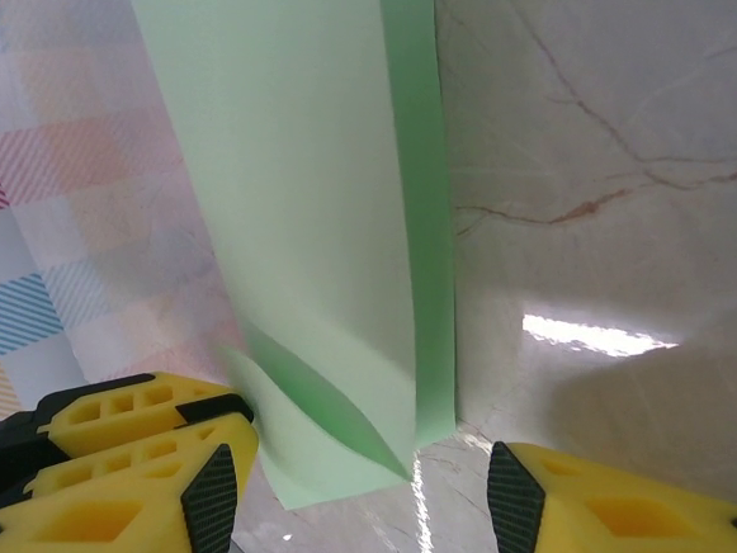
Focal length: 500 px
| sensor-to-point at (x=573, y=90) distance (inches) | 3 |
| the point at (x=296, y=310) z-depth (inches) | 6 |
| closest between the point at (x=487, y=301) and the point at (x=691, y=533) | point at (x=691, y=533) |
| lens-to-point at (x=127, y=289) distance (inches) | 12 |
| range to the point at (x=163, y=442) (inches) | 6 |
| direct distance the point at (x=573, y=90)–the point at (x=691, y=533) (inches) | 2 |
